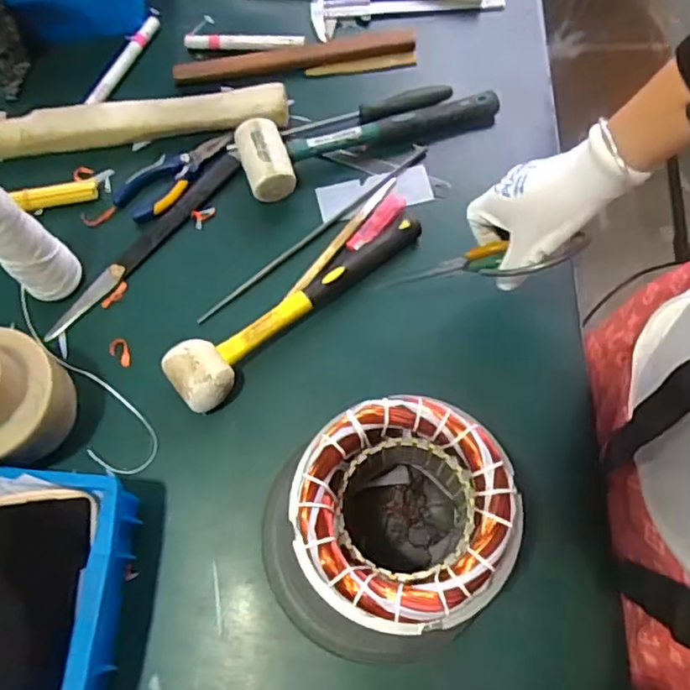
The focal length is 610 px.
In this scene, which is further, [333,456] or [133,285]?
[133,285]

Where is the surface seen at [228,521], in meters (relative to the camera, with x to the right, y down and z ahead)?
(-0.104, 0.159, 0.546)

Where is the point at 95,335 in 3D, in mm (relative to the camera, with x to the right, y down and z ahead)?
(-247, -10, 603)

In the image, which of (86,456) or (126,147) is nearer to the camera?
(86,456)

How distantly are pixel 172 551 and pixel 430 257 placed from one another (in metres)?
0.369

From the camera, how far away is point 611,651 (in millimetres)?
498

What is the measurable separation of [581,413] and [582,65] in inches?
32.60

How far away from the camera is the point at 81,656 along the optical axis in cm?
43.5

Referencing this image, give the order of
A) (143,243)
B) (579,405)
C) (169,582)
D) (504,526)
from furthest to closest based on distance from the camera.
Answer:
(143,243)
(579,405)
(169,582)
(504,526)

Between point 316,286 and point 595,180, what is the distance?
268 mm

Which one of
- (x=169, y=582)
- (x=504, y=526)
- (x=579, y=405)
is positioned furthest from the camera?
(x=579, y=405)

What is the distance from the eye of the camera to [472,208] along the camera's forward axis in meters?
0.519

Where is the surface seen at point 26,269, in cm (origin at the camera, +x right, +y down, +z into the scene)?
(-29.4, -6.9, 56.1)

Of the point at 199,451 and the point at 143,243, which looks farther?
the point at 143,243

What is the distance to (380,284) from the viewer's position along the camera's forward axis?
0.599m

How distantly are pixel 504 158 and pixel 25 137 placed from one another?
20.91 inches

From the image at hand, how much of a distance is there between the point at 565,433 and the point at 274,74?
1.678 ft

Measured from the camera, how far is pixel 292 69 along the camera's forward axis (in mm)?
710

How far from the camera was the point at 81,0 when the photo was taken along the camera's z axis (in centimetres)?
68.5

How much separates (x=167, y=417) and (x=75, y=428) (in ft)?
0.287

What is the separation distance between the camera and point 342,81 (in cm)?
70.3

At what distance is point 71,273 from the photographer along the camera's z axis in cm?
60.2

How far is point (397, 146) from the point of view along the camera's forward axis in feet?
2.190
